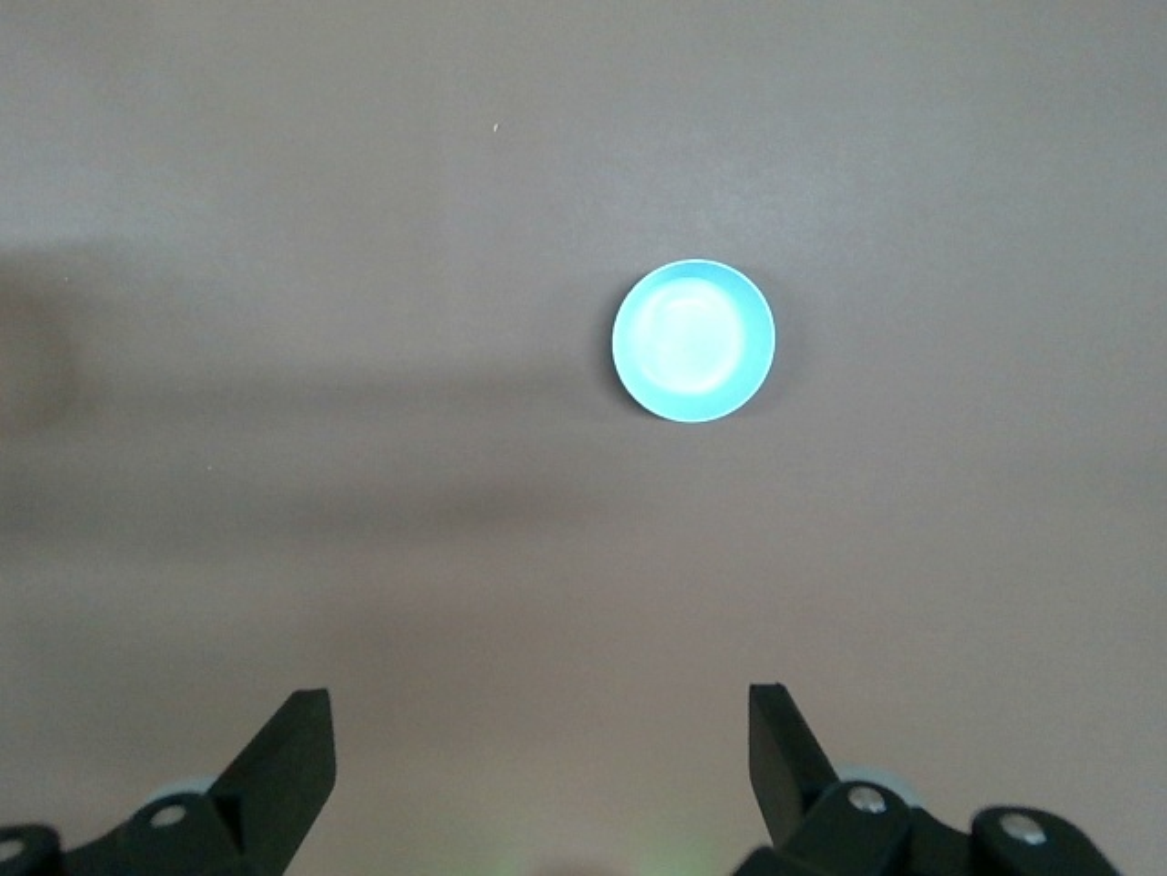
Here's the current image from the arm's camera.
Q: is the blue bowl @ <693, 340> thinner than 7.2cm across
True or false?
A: False
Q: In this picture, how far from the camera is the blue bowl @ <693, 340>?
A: 54.8cm
